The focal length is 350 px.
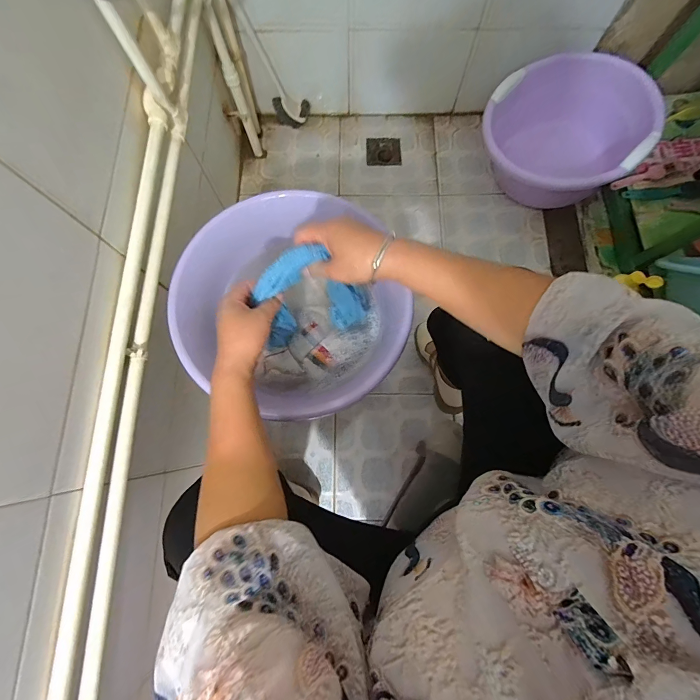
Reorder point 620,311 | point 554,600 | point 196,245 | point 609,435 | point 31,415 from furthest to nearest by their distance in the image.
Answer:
point 196,245, point 31,415, point 620,311, point 609,435, point 554,600

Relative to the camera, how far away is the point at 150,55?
1.888 ft

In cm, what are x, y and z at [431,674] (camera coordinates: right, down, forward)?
(4.9, 19.5, 21.0)

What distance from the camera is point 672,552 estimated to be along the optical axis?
193 millimetres

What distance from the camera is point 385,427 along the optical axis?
2.897ft

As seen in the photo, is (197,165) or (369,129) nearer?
(197,165)

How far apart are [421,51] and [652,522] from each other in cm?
117.7

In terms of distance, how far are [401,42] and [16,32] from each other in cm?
89.4

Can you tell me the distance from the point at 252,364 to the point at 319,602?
22.9cm

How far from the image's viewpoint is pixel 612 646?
0.182 m

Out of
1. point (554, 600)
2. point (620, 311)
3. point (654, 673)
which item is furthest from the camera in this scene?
point (620, 311)

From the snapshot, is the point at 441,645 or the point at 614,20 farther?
the point at 614,20

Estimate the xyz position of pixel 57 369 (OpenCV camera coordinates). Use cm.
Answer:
(-33.8, 2.3, 40.3)

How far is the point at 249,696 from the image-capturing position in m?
0.211

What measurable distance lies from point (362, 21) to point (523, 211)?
2.129 feet

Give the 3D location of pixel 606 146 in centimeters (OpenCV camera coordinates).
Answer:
(68.4, -54.4, 92.9)

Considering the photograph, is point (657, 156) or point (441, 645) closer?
point (441, 645)

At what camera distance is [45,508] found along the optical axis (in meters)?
0.395

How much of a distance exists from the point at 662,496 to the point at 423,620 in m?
0.177

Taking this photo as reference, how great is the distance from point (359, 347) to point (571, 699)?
1.566 feet

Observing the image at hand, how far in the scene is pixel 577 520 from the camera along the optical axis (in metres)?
0.229

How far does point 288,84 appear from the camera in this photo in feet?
3.323

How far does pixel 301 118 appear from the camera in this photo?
1067mm
